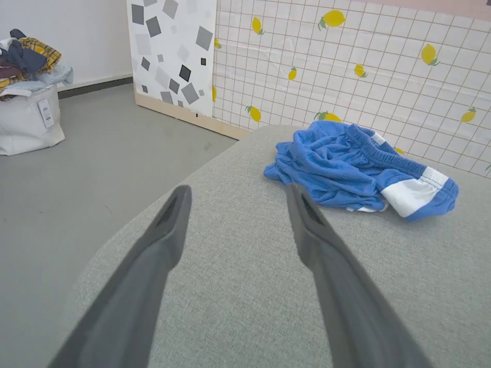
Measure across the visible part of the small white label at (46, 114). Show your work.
Physical span ≈ 10.9 cm
Endpoints: (42, 100), (50, 126)
Span in the image = √((50 - 42)² + (126 - 100)²) = 27 px
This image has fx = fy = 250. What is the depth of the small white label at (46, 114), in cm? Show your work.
Distance = focal length · physical span / span in the image = 250 · 10.9 / 27 = 100.9 cm
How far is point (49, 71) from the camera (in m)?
0.999
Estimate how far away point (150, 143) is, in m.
1.186
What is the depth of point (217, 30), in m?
1.042
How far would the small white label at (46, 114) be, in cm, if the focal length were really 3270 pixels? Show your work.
Distance = focal length · physical span / span in the image = 3270 · 10.9 / 27 = 1320.1 cm
